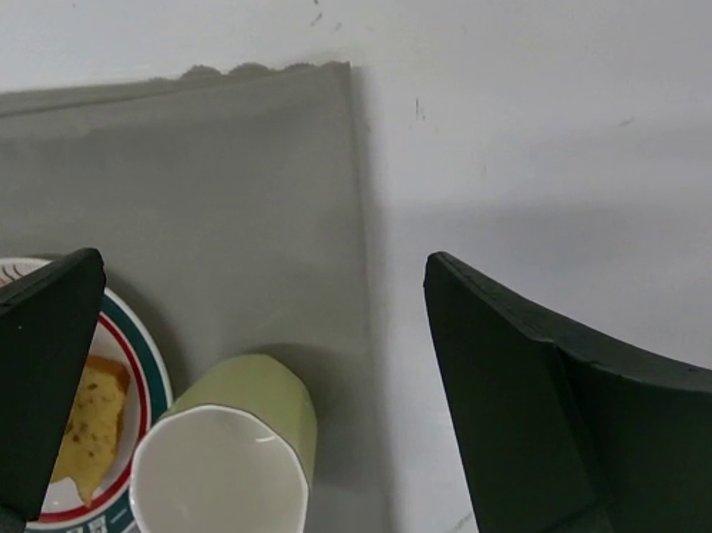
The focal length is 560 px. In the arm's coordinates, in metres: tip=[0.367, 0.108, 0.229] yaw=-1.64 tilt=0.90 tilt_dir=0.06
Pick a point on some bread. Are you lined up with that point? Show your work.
Bread: pixel (87, 453)
Where the gripper would land, going straight down: (329, 230)
Error right in the picture ≈ -0.146 m
Error up in the picture ≈ -0.138 m
Picture right, in the arm's axes = (cos(yaw), sin(yaw)) = (cos(-1.64), sin(-1.64)) = (-0.069, -0.998)
Picture up, in the arm's axes = (-sin(yaw), cos(yaw)) = (0.998, -0.069)
Move = error right * picture right + error up * picture up = -0.146 * (-0.069, -0.998) + (-0.138) * (0.998, -0.069) = (-0.128, 0.155) m
Target = tip + move = (0.367, 0.108) + (-0.128, 0.155) = (0.239, 0.263) m
Distance to move = sqrt((-0.128)^2 + 0.155^2) = 0.201 m
Lined up (within 0.02 m)? 0.201 >= 0.02, so no
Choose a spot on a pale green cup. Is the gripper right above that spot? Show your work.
Pale green cup: pixel (223, 467)
Where the gripper would land, going straight down: (329, 230)
Error right in the picture ≈ -0.041 m
Error up in the picture ≈ -0.107 m
Picture right, in the arm's axes = (cos(yaw), sin(yaw)) = (cos(-1.64), sin(-1.64)) = (-0.069, -0.998)
Picture up, in the arm's axes = (-sin(yaw), cos(yaw)) = (0.998, -0.069)
Move = error right * picture right + error up * picture up = -0.041 * (-0.069, -0.998) + (-0.107) * (0.998, -0.069) = (-0.104, 0.048) m
Target = tip + move = (0.367, 0.108) + (-0.104, 0.048) = (0.263, 0.156) m
Distance to move = sqrt((-0.104)^2 + 0.048^2) = 0.115 m
Lined up (within 0.02 m)? 0.115 >= 0.02, so no
